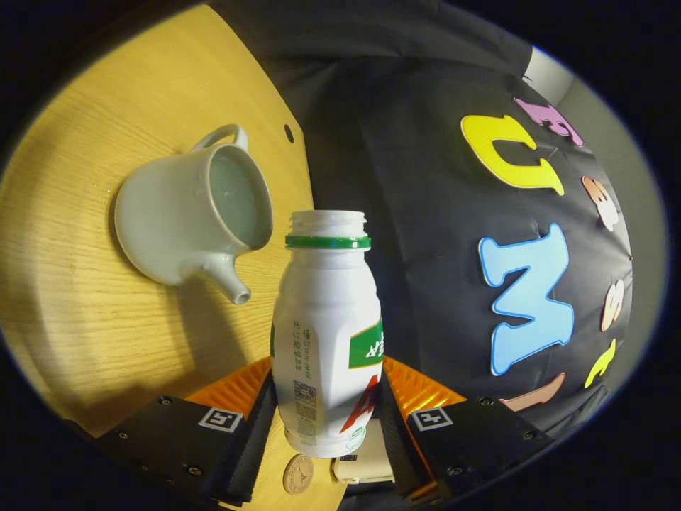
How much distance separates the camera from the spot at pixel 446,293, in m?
0.422 metres
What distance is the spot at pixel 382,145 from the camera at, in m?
0.499 metres
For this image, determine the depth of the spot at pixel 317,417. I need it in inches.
3.3 inches
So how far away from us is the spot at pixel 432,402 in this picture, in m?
0.074 metres
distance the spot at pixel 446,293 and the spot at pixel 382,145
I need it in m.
0.421 metres
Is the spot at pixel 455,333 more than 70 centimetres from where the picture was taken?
no
